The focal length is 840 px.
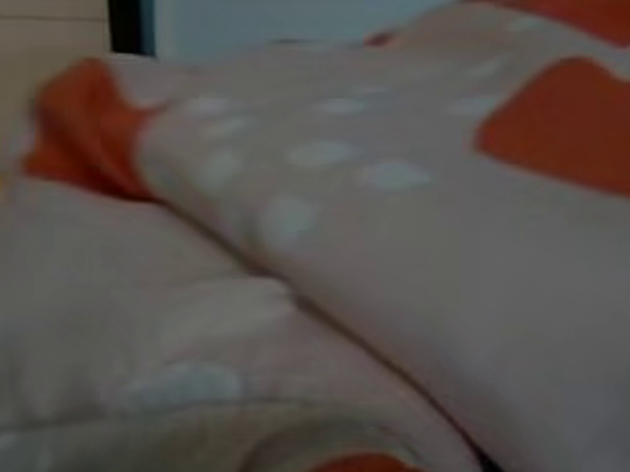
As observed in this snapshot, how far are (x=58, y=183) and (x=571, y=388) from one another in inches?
3.57

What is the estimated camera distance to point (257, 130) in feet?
0.41

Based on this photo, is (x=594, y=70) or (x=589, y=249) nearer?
(x=589, y=249)

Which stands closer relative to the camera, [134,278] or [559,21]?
[134,278]

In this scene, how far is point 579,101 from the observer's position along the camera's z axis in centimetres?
11.3

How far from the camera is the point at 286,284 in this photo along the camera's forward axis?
94 mm

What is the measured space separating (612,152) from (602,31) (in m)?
0.04

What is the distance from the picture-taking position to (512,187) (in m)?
0.10

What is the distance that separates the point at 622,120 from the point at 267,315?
5.4cm

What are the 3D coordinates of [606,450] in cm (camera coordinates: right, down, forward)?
(2.3, 1.7, 6.4)

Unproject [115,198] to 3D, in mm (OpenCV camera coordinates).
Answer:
(-29, -5, 127)

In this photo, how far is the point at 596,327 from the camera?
71 millimetres

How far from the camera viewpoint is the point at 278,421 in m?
0.07

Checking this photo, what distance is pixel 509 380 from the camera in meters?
0.07

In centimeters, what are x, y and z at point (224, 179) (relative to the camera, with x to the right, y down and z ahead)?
(-1.2, -0.7, 11.2)

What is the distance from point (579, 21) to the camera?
0.14 metres

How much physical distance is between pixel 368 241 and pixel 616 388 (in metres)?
0.03

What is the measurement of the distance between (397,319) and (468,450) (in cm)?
1.5

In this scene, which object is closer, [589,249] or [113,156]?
[589,249]

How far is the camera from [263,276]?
9.8 cm

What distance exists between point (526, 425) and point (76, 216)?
0.247ft
